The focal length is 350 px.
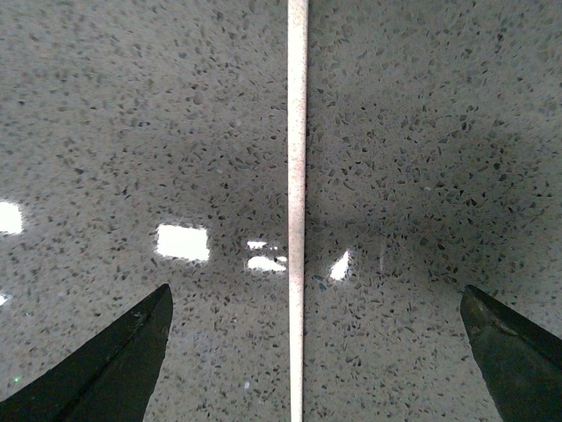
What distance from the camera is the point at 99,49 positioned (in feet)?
0.446

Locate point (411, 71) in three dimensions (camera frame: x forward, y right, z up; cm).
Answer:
(12.7, 4.8, 5.3)

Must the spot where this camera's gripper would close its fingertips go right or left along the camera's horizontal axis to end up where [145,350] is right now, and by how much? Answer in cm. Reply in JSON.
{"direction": "left", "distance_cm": 3.9}

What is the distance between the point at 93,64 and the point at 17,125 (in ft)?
0.141

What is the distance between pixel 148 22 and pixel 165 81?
0.022m

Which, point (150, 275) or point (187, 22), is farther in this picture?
point (150, 275)

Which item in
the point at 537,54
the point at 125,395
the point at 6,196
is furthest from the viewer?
the point at 6,196

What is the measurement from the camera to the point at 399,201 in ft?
0.449

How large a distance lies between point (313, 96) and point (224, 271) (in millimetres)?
80

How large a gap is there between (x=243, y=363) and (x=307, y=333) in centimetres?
3.3

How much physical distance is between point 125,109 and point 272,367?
0.126m

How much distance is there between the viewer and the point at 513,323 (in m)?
0.085

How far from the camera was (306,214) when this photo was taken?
0.462 ft

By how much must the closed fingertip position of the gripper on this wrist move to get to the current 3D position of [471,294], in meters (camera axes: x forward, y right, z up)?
(-0.003, 0.045, 0.000)

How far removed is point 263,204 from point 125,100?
0.227 ft

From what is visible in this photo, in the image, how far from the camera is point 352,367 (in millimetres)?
151

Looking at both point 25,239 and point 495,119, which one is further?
point 25,239

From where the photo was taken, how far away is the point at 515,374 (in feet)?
0.258

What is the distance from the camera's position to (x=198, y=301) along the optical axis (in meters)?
0.152

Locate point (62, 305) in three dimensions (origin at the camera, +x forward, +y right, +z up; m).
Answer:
(0.159, -0.100, -0.041)

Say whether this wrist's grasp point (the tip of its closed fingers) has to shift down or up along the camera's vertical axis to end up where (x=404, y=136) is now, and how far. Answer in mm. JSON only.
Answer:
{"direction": "up", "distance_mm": 52}

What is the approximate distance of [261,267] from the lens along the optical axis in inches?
5.78

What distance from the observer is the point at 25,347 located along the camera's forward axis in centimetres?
16.5

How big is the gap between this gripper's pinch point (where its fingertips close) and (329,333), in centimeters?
5.8

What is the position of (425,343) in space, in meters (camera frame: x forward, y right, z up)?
(0.147, 0.061, -0.054)

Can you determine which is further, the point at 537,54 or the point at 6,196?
the point at 6,196

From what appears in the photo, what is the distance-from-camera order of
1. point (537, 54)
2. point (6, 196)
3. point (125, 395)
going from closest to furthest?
point (125, 395)
point (537, 54)
point (6, 196)
